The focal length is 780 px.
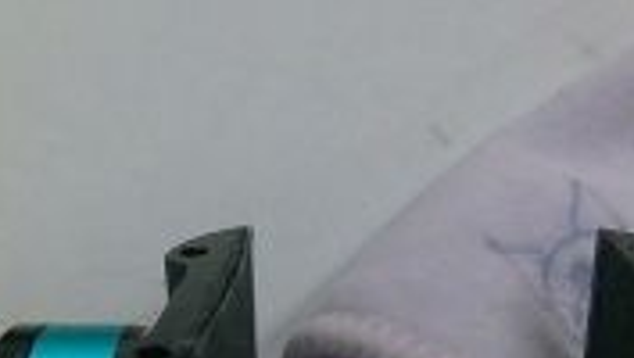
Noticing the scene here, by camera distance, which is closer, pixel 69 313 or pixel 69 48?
pixel 69 313

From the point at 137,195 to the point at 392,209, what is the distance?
45 millimetres

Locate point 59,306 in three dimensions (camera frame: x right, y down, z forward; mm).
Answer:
(-41, 20, 124)

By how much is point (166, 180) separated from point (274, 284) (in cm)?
2.8

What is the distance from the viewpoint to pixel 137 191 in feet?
0.452

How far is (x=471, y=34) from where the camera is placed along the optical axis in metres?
0.168

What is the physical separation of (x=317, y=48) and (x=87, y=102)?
0.152 ft

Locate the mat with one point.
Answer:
[514,270]

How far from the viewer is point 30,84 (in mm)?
150

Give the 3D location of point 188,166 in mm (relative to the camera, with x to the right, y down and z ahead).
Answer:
(-23, -2, 142)

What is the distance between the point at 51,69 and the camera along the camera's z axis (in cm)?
15.3

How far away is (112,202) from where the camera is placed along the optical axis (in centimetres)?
13.6

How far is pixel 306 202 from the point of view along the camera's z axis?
13.9 centimetres

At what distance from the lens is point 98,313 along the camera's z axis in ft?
0.405

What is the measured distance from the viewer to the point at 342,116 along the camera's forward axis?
0.496ft

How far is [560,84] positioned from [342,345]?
9.7cm
